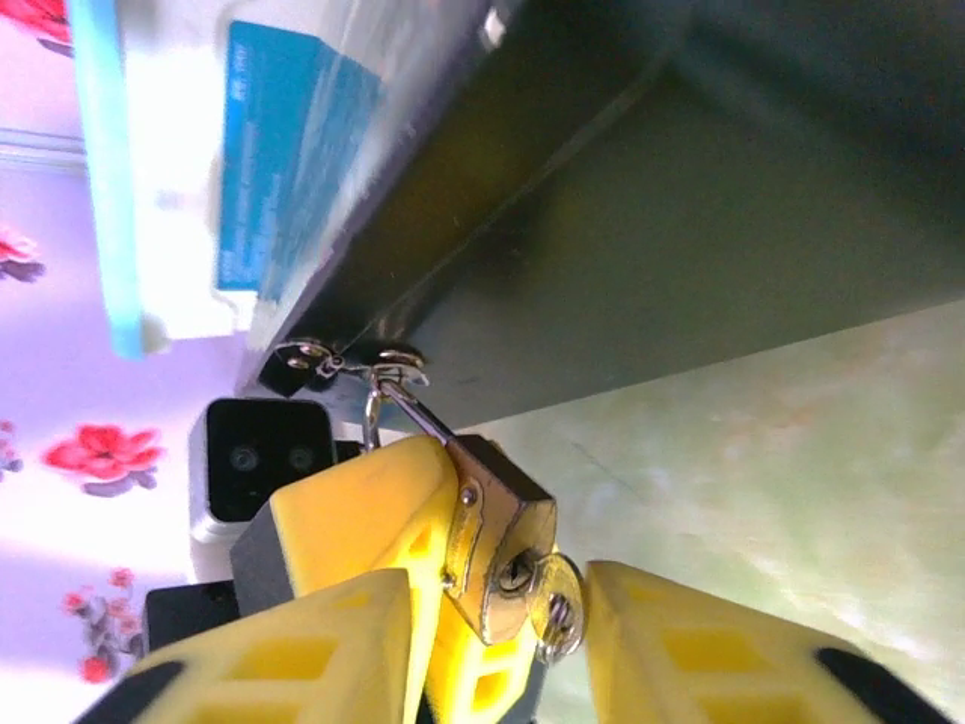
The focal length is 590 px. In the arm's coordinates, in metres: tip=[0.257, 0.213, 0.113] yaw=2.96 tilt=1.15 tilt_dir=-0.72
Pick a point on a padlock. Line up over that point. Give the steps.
Padlock: at (498, 531)
Going straight down, the gripper lands at: (875, 515)
Error right in the image ≈ -0.006 m
Error up in the image ≈ 0.008 m (measured in the arm's xy plane; from this camera angle, the point appears below the landing spot)
Image right, in the arm's axes = (cos(yaw), sin(yaw)) = (cos(2.96), sin(2.96)) = (-0.984, 0.181)
Image up, in the arm's axes = (-sin(yaw), cos(yaw)) = (-0.181, -0.984)
Move = error right · image right + error up · image up = -0.006 · (-0.984, 0.181) + 0.008 · (-0.181, -0.984) = (0.004, -0.009) m
New position = tip + move = (0.257, 0.213) + (0.004, -0.009) = (0.261, 0.204) m
Distance to move = √(0.004² + (-0.009)²) = 0.010 m
Lined up already (within 0.02 m)? 0.010 < 0.02, so yes
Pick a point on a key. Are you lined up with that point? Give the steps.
Key: at (554, 599)
Going straight down, the gripper lands at: (875, 515)
Error right in the image ≈ -0.006 m
Error up in the image ≈ -0.006 m
Image right, in the arm's axes = (cos(yaw), sin(yaw)) = (cos(2.96), sin(2.96)) = (-0.984, 0.181)
Image up, in the arm's axes = (-sin(yaw), cos(yaw)) = (-0.181, -0.984)
Move = error right · image right + error up · image up = -0.006 · (-0.984, 0.181) + (-0.006) · (-0.181, -0.984) = (0.007, 0.005) m
New position = tip + move = (0.257, 0.213) + (0.007, 0.005) = (0.264, 0.218) m
Distance to move = √(0.007² + 0.005²) = 0.009 m
Lined up (within 0.02 m)? 0.009 < 0.02, so yes
